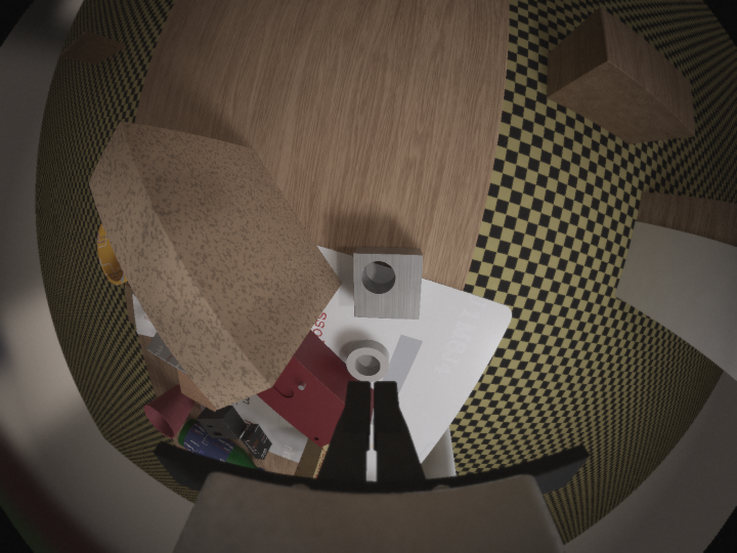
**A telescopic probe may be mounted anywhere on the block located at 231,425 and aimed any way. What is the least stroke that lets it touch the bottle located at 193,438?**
2 centimeters

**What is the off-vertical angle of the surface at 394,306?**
90 deg

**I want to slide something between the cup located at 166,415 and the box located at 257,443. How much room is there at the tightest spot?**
13 centimeters

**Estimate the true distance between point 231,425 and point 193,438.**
12 centimeters

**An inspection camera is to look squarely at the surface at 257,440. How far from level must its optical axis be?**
1 deg

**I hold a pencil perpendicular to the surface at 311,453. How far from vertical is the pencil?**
90 deg

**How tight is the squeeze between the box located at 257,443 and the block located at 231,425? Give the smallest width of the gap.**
1 centimeter

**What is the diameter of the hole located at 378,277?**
3 centimeters

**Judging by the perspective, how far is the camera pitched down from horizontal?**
72 deg

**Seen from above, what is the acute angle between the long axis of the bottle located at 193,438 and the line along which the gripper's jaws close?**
23 deg

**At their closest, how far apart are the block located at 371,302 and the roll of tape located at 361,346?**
5 centimeters

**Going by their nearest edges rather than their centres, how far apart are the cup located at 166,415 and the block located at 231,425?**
3 centimeters

